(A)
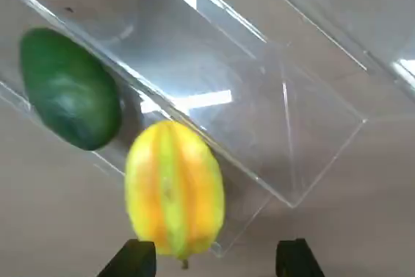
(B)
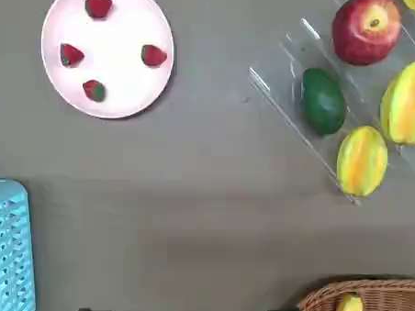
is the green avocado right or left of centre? Right.
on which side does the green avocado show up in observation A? Left.
